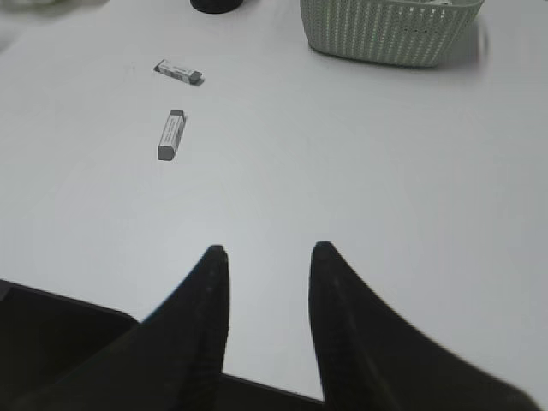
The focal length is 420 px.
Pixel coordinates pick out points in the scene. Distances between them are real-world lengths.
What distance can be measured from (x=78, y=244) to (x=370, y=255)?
255mm

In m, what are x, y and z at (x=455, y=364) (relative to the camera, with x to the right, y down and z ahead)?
(0.028, 0.027, 0.066)

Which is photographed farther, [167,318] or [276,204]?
[276,204]

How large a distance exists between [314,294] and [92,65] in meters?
0.496

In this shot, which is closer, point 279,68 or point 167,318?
point 167,318

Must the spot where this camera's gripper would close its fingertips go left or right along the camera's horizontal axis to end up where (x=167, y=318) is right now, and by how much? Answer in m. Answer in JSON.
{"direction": "left", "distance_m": 0.020}

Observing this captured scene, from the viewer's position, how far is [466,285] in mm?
343

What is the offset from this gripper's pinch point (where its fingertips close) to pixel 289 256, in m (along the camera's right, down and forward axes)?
(0.013, 0.032, 0.239)

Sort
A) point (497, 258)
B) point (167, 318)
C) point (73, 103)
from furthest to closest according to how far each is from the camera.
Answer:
point (73, 103), point (497, 258), point (167, 318)

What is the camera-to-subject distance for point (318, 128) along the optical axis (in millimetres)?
445

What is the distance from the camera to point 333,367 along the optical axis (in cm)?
9.2

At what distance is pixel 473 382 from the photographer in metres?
0.061

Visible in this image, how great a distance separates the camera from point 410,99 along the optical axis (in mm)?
468

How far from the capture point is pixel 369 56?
0.498m

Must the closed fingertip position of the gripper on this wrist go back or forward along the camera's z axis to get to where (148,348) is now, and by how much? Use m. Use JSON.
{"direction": "back", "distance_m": 0.051}

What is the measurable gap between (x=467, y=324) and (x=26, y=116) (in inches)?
18.83

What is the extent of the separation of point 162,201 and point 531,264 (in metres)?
0.326

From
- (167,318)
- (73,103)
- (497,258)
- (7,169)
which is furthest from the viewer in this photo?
(73,103)

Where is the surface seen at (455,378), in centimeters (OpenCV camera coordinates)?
(2.6, 2.7, 6.2)

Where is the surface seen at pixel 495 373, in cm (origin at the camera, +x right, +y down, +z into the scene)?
(15.8, 13.3, 30.5)

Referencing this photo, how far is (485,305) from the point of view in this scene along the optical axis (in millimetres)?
333

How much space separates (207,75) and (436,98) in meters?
0.262

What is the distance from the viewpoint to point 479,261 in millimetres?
354

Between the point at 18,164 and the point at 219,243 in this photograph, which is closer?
the point at 219,243

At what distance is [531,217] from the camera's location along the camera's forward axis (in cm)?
37.8

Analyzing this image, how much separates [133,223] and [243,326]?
0.141 m

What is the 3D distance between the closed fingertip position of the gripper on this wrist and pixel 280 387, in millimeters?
217
